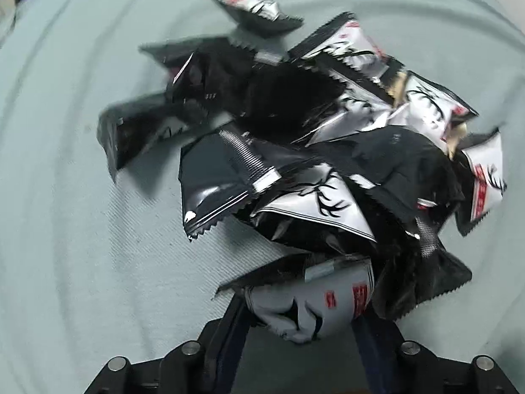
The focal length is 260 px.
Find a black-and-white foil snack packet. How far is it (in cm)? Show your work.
Location: (315, 306)
Endpoints: (260, 319), (374, 283)
Span in pixels = √((374 − 260)² + (319 − 283)²) = 120 px
Physical span ≈ 4.3 cm
Depth = focal length × physical span ÷ span in pixels = 260 × 4.3 ÷ 120 = 9.3 cm
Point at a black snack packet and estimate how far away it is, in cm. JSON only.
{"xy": [131, 127], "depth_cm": 9.2}
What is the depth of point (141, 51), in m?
0.13
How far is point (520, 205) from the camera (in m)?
0.15
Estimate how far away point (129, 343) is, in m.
0.11
